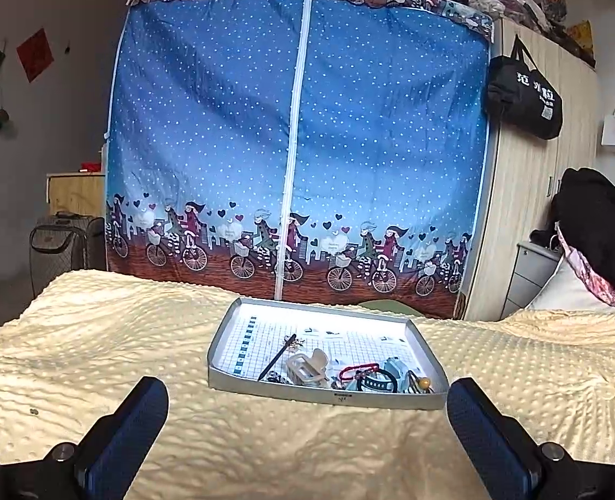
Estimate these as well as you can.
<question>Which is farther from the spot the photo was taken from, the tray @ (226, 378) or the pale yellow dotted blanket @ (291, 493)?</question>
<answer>tray</answer>
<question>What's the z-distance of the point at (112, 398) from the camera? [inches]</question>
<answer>12.2</answer>
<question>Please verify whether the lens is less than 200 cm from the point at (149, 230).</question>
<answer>Yes</answer>
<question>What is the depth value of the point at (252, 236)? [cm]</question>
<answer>122.0</answer>
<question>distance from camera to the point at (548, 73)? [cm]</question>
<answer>112.7</answer>
